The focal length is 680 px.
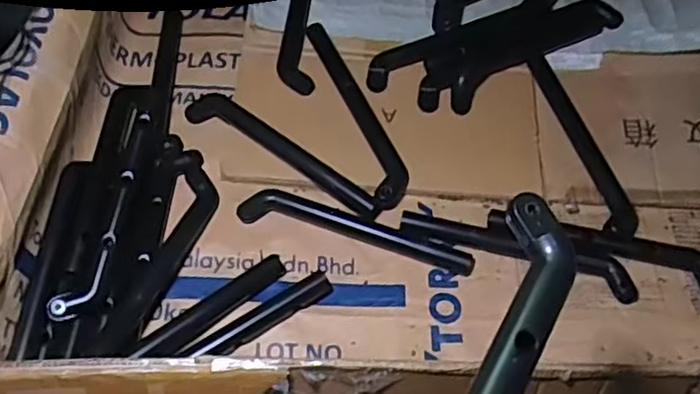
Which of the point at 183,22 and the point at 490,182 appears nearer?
the point at 490,182

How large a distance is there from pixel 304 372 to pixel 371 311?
0.168 m

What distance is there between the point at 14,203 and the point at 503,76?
0.538 m

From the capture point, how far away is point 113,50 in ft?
2.579

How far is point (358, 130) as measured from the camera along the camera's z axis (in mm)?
749

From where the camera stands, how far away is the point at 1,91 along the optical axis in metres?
0.602

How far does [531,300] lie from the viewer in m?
0.331

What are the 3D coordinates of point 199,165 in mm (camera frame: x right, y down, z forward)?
(-162, -33, 726)

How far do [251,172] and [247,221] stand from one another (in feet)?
0.189

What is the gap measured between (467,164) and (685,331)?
27.5 centimetres

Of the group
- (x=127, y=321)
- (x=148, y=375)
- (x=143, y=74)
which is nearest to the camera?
(x=148, y=375)

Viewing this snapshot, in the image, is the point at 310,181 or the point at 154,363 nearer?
the point at 154,363

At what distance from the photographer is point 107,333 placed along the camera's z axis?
0.625m

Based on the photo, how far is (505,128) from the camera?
2.538ft

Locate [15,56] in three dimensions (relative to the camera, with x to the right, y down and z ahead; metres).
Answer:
(-0.309, -0.130, 0.625)

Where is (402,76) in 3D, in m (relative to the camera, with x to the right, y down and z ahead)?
(0.061, -0.141, 0.791)

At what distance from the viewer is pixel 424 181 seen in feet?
2.428

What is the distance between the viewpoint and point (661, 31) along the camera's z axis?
78.8cm

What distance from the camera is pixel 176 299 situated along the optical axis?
2.163 ft

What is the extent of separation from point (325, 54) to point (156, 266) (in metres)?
0.312

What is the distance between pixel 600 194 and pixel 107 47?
1.858ft

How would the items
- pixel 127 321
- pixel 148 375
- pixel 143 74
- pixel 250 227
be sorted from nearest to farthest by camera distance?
1. pixel 148 375
2. pixel 127 321
3. pixel 250 227
4. pixel 143 74

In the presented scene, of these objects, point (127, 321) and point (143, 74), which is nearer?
point (127, 321)
